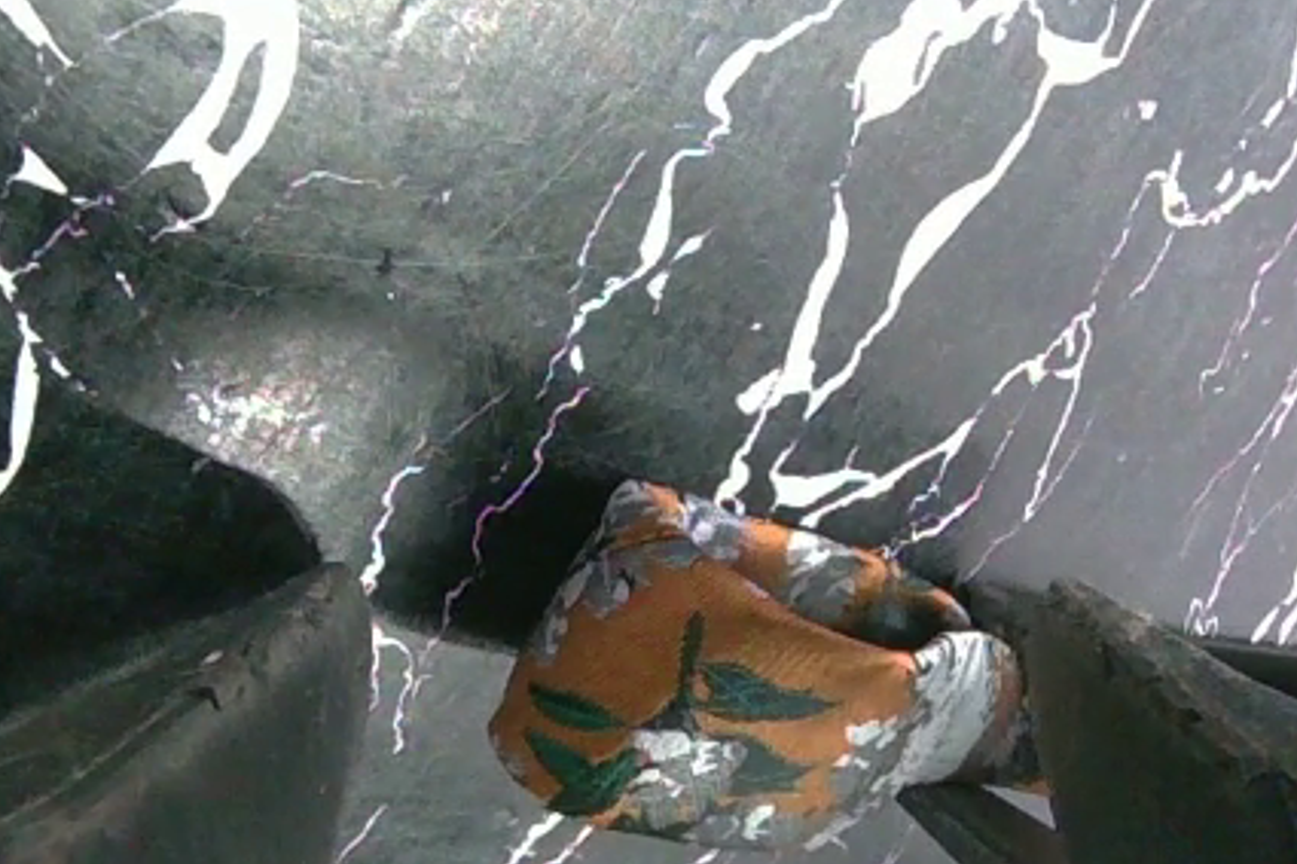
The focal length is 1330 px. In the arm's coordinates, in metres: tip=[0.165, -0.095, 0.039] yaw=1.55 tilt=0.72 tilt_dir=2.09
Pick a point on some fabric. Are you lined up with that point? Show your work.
Fabric: pixel (752, 685)
Where the gripper would land if lowered vertically: (651, 568)
Error right in the image ≈ 0.006 m
Error up in the image ≈ -0.012 m
Image right, in the arm's axes = (cos(yaw), sin(yaw)) = (cos(1.55), sin(1.55)) = (0.021, 1.000)
Image up, in the arm's axes = (-sin(yaw), cos(yaw)) = (-1.000, 0.021)
Move = error right × image right + error up × image up = 0.006 × (0.021, 1.000) + (-0.012) × (-1.000, 0.021) = (0.012, 0.006) m
New position = tip + move = (0.165, -0.095) + (0.012, 0.006) = (0.177, -0.089) m
Distance to move = √(0.012² + 0.006²) = 0.013 m
Lined up (within 0.02 m)? 0.013 < 0.02, so yes
